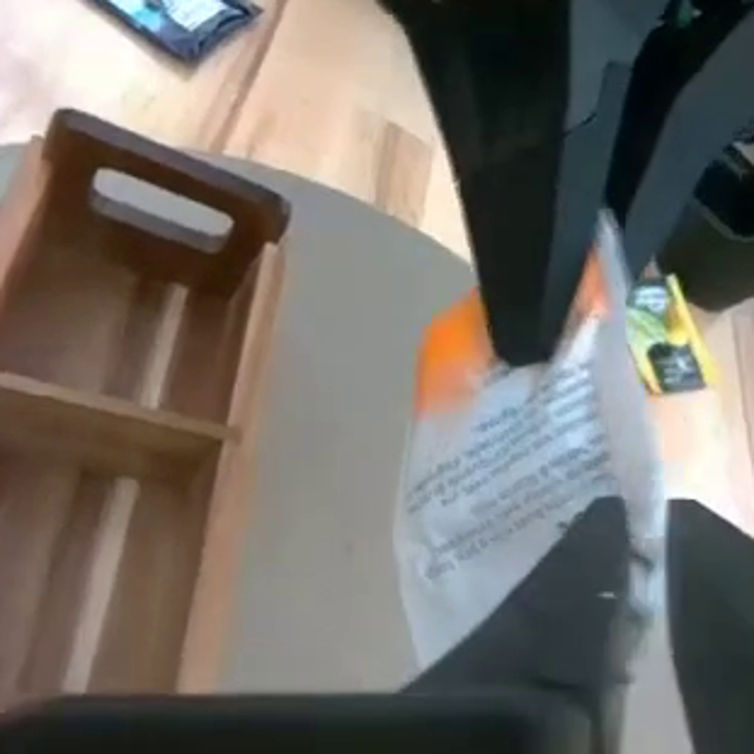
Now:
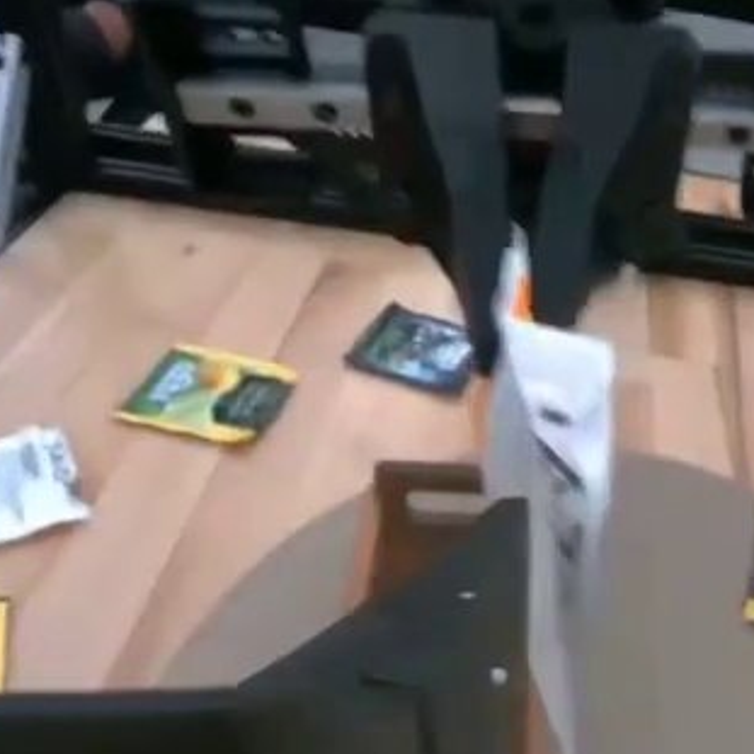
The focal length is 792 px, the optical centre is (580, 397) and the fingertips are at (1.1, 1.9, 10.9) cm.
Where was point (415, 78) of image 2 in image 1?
out of view
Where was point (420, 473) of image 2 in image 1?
[125, 149]
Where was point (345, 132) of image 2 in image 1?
out of view
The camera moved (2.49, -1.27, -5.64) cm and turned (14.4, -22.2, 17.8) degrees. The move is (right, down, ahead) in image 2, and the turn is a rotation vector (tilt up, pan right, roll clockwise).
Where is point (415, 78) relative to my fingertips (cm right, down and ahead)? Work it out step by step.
Same point in image 1: out of view, so can't triangulate
Depth ≈ 16.9 cm
Right of the camera = (x - centre x) * depth / focal length = (415 - 580) * 16.9 / 792 = -3.5 cm
Down from the camera = (y - centre y) * depth / focal length = (78 - 397) * 16.9 / 792 = -6.8 cm
From the fingertips = (right, down, depth) - fingertips = (-3.5, -6.8, 16.9) - (1.1, 1.9, 10.9) = (-4.6, -8.7, 6.0) cm
Would closing now pinch that exact spot? no
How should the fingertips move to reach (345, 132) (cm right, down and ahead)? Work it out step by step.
Same point in image 1: out of view, so can't triangulate
Depth ≈ 19.9 cm
Right of the camera = (x - centre x) * depth / focal length = (345 - 580) * 19.9 / 792 = -5.9 cm
Down from the camera = (y - centre y) * depth / focal length = (132 - 397) * 19.9 / 792 = -6.7 cm
From the fingertips = (right, down, depth) - fingertips = (-5.9, -6.7, 19.9) - (1.1, 1.9, 10.9) = (-7.0, -8.6, 9.0) cm
Would closing now pinch that exact spot? no
